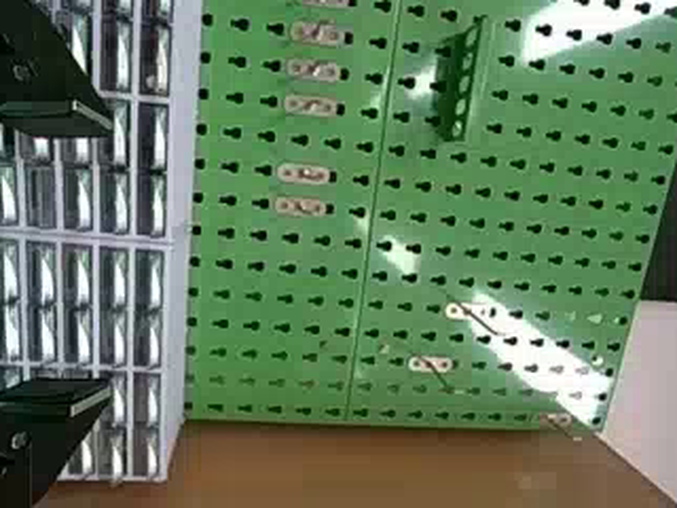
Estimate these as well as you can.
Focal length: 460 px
Prompt: Which one is more distant from the lens: point x=130, y=157 or point x=447, y=388?
Response: point x=447, y=388

Prompt: Check if point x=161, y=407 is closer to camera than point x=231, y=398.
Response: Yep

Prompt: Estimate how far from the lens point x=278, y=356 is. (in centimetres)
Response: 84.7

Prompt: Work out how far point x=242, y=307 is from the camera's viewpoint. (in centimetres)
Response: 80.4

